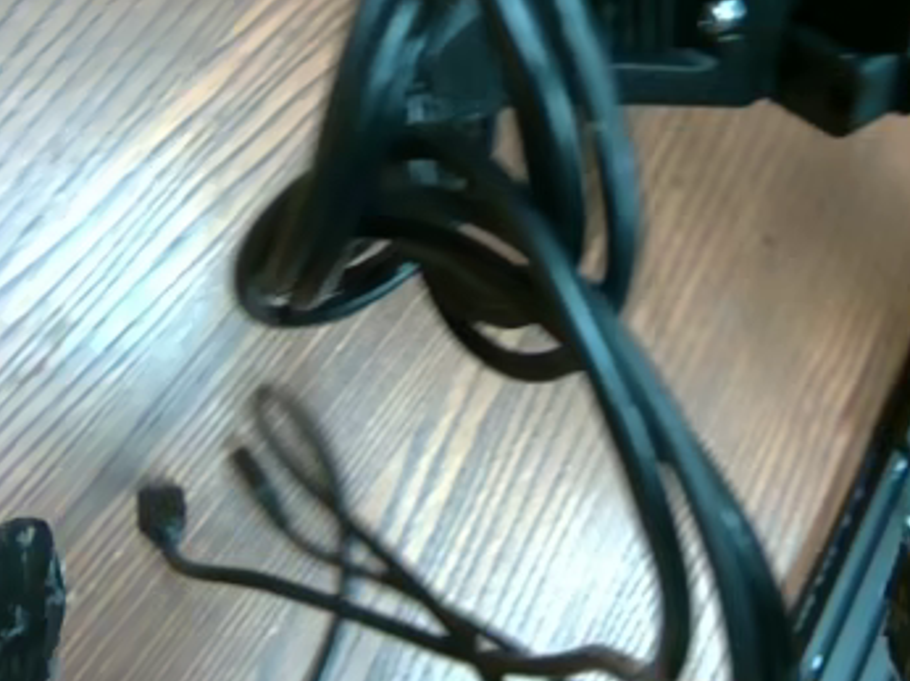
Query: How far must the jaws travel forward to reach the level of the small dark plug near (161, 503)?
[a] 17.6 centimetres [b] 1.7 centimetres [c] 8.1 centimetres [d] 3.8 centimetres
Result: [a]
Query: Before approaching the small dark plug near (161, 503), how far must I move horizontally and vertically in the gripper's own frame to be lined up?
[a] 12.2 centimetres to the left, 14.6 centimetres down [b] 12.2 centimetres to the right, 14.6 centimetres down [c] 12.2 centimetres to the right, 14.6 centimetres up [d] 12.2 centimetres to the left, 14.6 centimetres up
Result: [a]
